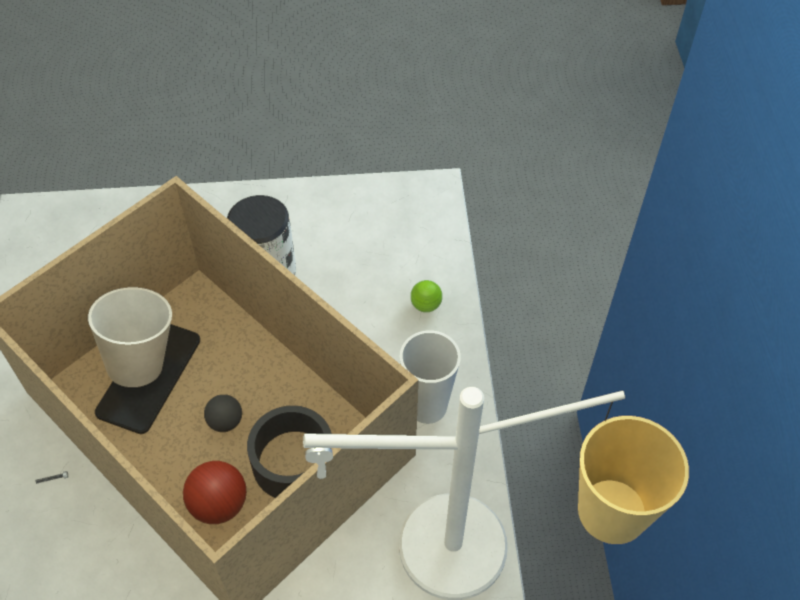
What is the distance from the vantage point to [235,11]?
271.3cm

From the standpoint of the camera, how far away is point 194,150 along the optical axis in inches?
95.43

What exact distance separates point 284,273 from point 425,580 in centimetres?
35.1

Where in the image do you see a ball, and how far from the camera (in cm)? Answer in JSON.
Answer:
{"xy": [223, 413], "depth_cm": 110.8}

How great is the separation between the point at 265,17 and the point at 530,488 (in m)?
1.494

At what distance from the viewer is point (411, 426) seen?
3.463 feet

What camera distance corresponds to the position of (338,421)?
1.147 m

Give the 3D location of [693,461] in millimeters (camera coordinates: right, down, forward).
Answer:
(389, 214, 1327)

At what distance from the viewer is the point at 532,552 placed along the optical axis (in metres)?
1.857

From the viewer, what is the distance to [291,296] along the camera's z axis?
3.552 feet

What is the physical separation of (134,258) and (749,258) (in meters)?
0.693

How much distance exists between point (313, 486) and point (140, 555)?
0.792 feet

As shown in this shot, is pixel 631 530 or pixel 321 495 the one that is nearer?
pixel 631 530

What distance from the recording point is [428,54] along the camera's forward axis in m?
2.619

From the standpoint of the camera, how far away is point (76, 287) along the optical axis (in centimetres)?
111.2

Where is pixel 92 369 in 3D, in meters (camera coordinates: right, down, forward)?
(-0.364, 0.082, 1.185)

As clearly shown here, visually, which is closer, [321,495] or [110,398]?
[321,495]

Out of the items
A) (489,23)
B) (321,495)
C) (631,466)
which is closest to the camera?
(631,466)
